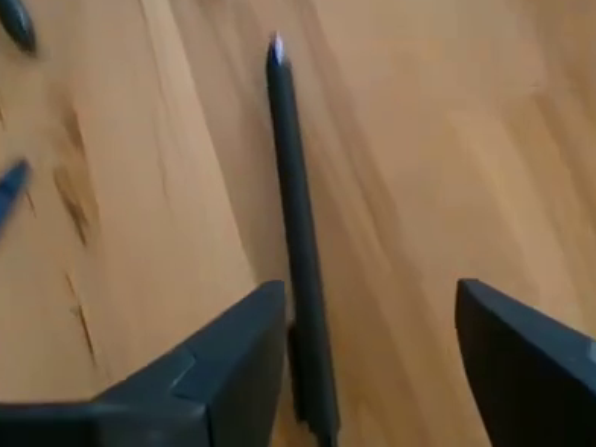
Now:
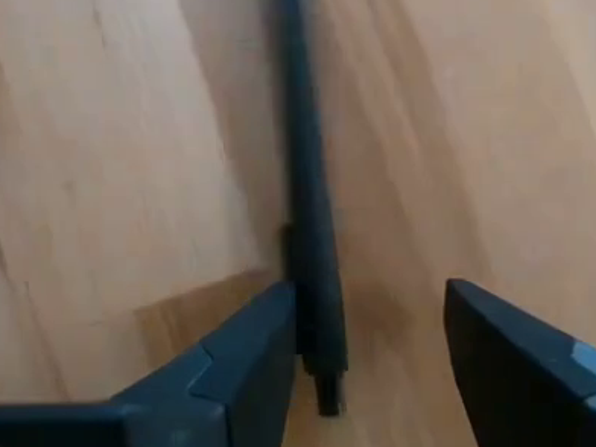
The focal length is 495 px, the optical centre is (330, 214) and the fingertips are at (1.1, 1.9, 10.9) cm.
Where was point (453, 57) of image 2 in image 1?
[410, 192]
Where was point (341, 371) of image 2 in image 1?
[336, 430]
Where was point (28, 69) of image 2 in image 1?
[116, 215]
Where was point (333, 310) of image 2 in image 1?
[325, 376]
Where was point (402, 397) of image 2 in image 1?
out of view
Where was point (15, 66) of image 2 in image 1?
[109, 213]
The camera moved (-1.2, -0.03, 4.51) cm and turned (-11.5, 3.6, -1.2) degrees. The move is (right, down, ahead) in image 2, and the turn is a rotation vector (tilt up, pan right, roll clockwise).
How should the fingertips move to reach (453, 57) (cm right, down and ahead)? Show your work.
Same point in image 1: (410, 192)
Lens distortion: small
Without the rotation = (410, 192) rotated by (11.5, -3.6, 1.2) degrees = (382, 92)
Shift in x = 382 - 453 = -71 px
Pixels from centre = 382 - 330 = 52 px
Depth = (focal length × move right - pixels from centre × move ahead) / shift = (495 × (-1.2) - 52 × 4.51) / (-71) = (-594 - 234.52) / (-71) = -828.52 / (-71) = 11.7 cm
Right of the camera = (x - centre x) × depth / focal length = (453 - 330) × 11.7 / 495 = 2.9 cm
Down from the camera = (y - centre y) × depth / focal length = (57 - 214) × 11.7 / 495 = -3.7 cm
Offset = (right, down, depth) - fingertips = (2.9, -3.7, 11.7) - (1.1, 1.9, 10.9) = (1.8, -5.6, 0.8) cm
If I closed now, would that point be between the fingertips? no
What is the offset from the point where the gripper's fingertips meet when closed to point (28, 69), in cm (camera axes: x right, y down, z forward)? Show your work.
Same point in image 1: (116, 215)
Lens distortion: small
Without the rotation = (116, 215) rotated by (11.5, -3.6, 1.2) degrees = (74, 108)
Shift in x = 74 - 28 = 46 px
Pixels from centre = 74 - 330 = -256 px
Depth = (focal length × move right - pixels from centre × move ahead) / shift = (495 × (-1.2) - (-256) × 4.51) / 46 = (-594 - (-1154.56)) / 46 = 560.56 / 46 = 12.2 cm
Right of the camera = (x - centre x) × depth / focal length = (28 - 330) × 12.2 / 495 = -7.4 cm
Down from the camera = (y - centre y) × depth / focal length = (69 - 214) × 12.2 / 495 = -3.6 cm
Offset = (right, down, depth) - fingertips = (-7.4, -3.6, 12.2) - (1.1, 1.9, 10.9) = (-8.5, -5.5, 1.3) cm
If I closed now, would that point be between the fingertips? no
